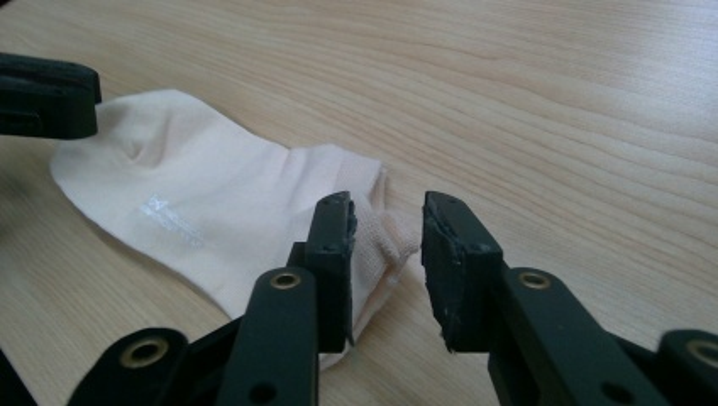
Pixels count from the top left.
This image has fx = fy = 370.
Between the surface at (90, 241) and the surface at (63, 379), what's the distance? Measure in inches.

2.6 in.

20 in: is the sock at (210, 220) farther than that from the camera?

Nope.

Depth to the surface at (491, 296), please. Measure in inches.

2.9 in.

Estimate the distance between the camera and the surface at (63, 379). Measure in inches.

6.0 in.

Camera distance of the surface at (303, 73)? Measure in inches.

8.9 in.

